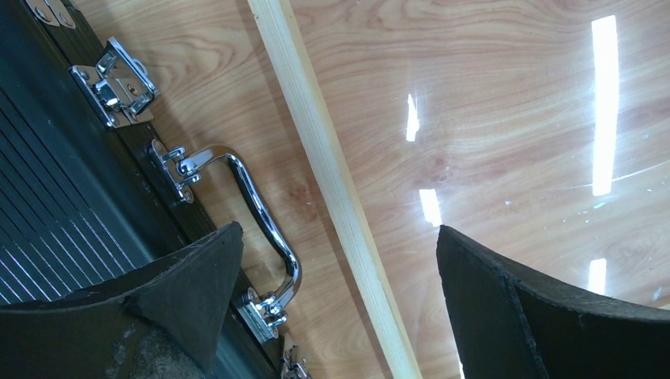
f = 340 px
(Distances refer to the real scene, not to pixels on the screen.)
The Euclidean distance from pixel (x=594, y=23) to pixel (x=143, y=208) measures 271mm.
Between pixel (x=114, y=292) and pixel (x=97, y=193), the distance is 82mm.
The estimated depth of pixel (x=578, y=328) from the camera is 62mm.
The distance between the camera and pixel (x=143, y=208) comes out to 147mm.
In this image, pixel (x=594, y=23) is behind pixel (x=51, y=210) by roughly 70mm.
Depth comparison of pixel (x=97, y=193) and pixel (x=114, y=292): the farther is pixel (x=97, y=193).
